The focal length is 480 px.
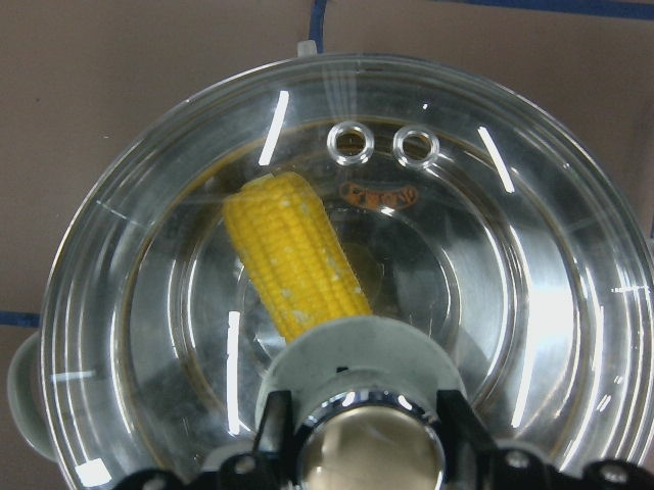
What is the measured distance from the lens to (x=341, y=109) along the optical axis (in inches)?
8.27

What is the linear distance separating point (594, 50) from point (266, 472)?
0.32 meters

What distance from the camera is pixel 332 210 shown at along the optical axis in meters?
0.27

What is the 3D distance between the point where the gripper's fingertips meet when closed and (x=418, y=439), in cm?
3.1

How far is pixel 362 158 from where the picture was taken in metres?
0.23

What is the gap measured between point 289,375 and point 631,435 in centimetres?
15.3

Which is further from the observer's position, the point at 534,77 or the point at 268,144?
the point at 534,77

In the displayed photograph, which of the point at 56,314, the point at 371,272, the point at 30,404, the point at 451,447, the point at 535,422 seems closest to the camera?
the point at 451,447

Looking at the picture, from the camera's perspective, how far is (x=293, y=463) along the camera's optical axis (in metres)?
0.13

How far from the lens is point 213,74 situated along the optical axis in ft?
1.01

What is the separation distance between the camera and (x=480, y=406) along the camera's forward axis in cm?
26.2

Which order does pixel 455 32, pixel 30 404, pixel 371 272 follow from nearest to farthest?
pixel 30 404
pixel 371 272
pixel 455 32

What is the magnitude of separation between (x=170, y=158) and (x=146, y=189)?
0.02 metres

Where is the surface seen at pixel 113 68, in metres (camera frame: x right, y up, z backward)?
(-0.141, 0.115, -0.310)

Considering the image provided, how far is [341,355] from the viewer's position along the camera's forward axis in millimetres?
157

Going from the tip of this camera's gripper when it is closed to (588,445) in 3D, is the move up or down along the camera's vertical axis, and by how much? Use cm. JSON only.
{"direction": "down", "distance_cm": 3.2}

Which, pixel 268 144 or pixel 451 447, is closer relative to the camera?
pixel 451 447

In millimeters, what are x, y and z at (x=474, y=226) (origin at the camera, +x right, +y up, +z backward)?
(78, 10, -254)

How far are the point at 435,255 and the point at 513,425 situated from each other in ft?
0.32

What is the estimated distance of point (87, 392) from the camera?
0.657ft

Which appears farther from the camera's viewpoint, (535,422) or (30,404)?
(535,422)

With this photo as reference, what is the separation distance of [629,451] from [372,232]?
0.524 feet

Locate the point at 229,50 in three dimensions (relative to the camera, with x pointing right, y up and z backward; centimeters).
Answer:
(-6.5, 12.6, -30.8)

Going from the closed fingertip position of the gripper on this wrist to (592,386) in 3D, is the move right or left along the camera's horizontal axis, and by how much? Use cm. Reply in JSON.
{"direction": "right", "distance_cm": 10.7}

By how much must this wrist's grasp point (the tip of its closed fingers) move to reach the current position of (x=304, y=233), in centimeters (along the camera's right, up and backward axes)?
(-2.4, 6.3, -6.8)

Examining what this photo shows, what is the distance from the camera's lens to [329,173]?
0.24 m

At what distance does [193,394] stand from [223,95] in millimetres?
150
